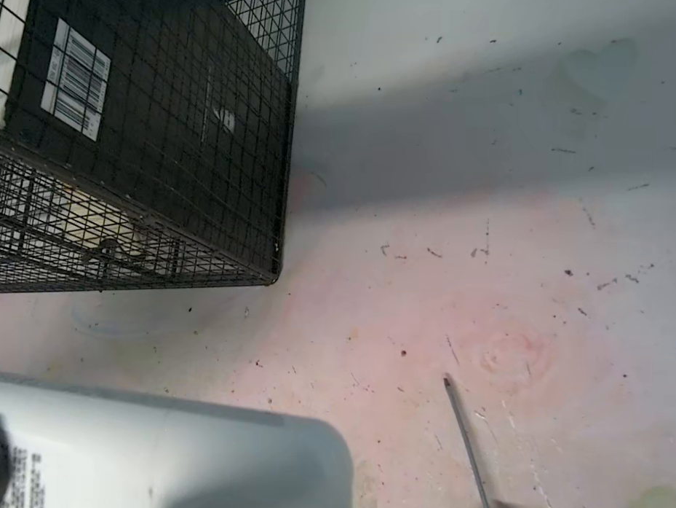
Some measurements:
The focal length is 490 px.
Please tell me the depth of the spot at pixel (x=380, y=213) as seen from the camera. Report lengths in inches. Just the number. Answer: 13.3
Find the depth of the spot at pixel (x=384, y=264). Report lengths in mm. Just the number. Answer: 329
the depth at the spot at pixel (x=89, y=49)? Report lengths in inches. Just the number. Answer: 8.1
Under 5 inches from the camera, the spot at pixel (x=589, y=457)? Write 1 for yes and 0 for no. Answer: 0
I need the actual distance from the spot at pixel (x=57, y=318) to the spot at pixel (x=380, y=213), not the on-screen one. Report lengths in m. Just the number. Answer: 0.323
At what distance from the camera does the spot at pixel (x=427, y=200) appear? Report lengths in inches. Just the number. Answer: 13.0
